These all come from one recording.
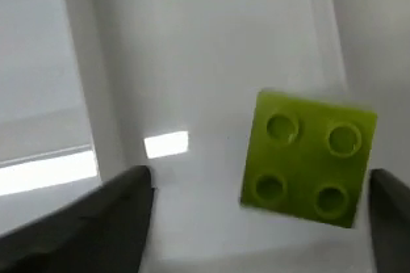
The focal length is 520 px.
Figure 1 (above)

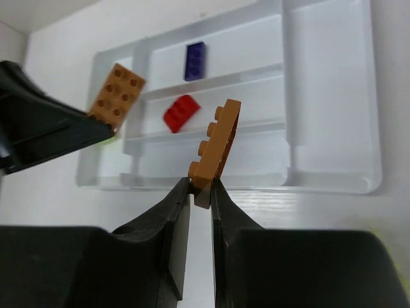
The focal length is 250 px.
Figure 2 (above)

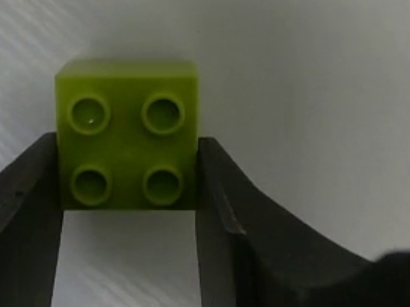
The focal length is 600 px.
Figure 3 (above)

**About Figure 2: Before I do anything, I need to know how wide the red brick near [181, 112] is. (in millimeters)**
approx. 38 millimetres

